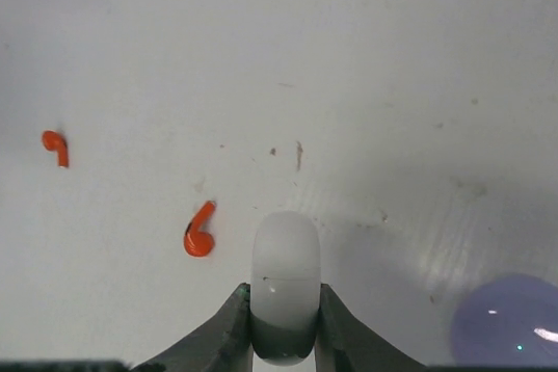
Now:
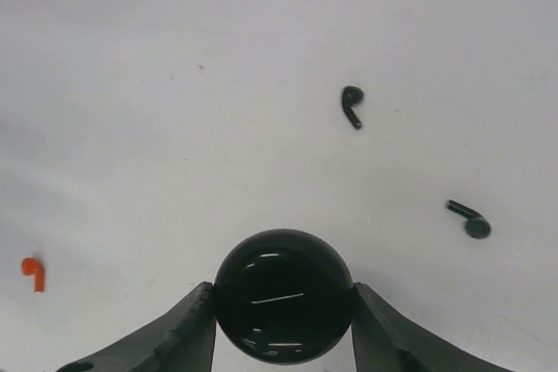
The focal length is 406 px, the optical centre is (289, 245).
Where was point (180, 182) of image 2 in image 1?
[193, 8]
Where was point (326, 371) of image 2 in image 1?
[384, 216]
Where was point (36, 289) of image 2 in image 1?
[60, 164]
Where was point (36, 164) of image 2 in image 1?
[49, 29]
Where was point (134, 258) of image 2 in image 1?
[150, 112]
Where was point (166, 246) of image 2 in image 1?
[183, 91]
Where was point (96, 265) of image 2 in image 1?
[113, 128]
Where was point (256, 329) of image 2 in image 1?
moved
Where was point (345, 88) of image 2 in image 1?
out of view
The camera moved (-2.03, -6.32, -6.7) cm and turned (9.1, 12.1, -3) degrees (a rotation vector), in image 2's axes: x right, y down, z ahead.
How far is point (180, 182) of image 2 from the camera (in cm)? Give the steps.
In image 1: (193, 8)
Lens distortion: small
With the camera's turn undone = (193, 8) rotated by (-9.1, -12.1, 3) degrees = (119, 68)
Parallax in y = 68 - 182 = -114 px
Pixels from centre = 68 - 245 = -177 px
Depth = (focal length * move down - pixels from centre * move ahead) / parallax = (406 * (-6.32) - (-177) * (-6.7)) / (-114) = (-2565.92 - 1185.9) / (-114) = -3751.82 / (-114) = 32.9 cm
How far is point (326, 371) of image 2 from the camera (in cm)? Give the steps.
In image 1: (384, 216)
Lens distortion: small
With the camera's turn undone = (384, 216) rotated by (-9.1, -12.1, 3) degrees = (296, 283)
Parallax in y = 283 - 371 = -88 px
Pixels from centre = 283 - 245 = 38 px
Depth = (focal length * move down - pixels from centre * move ahead) / parallax = (406 * (-6.32) - 38 * (-6.7)) / (-88) = (-2565.92 - (-254.6)) / (-88) = -2311.32 / (-88) = 26.3 cm
